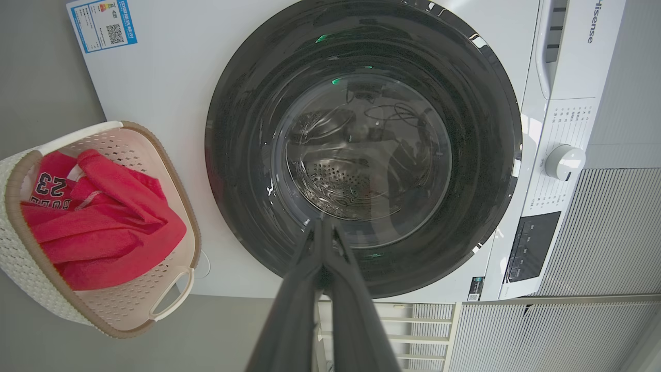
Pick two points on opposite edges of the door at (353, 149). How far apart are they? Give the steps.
Physical span ≈ 44.0 cm
Opposite edges: (205, 149), (519, 149)
Apparent span = 519 - 205 = 314 px
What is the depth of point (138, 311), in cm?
36.4
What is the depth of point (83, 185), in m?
0.32
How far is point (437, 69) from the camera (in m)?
0.32
